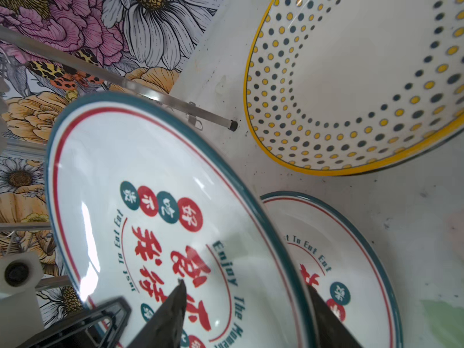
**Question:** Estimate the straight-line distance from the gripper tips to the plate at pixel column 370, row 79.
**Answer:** I estimate 19.2 cm.

